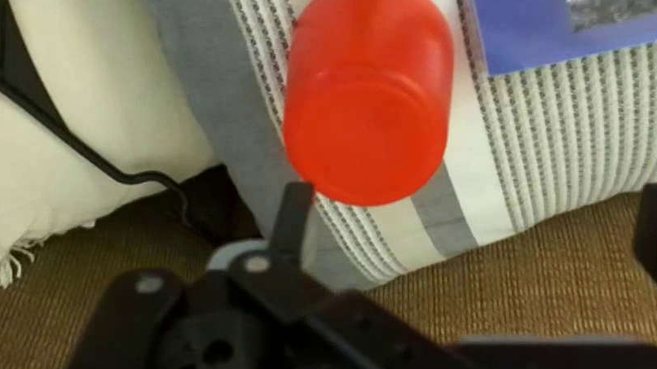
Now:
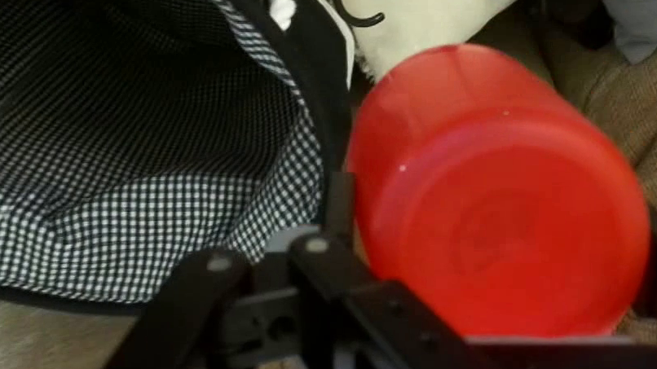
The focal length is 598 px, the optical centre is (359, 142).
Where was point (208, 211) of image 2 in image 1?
out of view
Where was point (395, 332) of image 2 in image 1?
on the gripper
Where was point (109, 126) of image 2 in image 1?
out of view
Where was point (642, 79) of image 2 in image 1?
hidden
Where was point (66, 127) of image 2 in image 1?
out of view
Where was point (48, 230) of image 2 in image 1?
out of view
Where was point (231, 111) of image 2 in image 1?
out of view
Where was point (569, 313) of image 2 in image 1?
out of view
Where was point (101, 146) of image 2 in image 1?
out of view
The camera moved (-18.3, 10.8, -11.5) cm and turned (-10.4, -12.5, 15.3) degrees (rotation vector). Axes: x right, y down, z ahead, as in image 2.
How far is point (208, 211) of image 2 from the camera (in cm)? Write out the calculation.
Match in image 1: out of view, so can't triangulate
Estimated depth ≈ 46.6 cm
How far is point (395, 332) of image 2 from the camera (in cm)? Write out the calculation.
Match in image 1: it moves with the camera, so can't triangulate
Estimated depth ≈ 8.8 cm
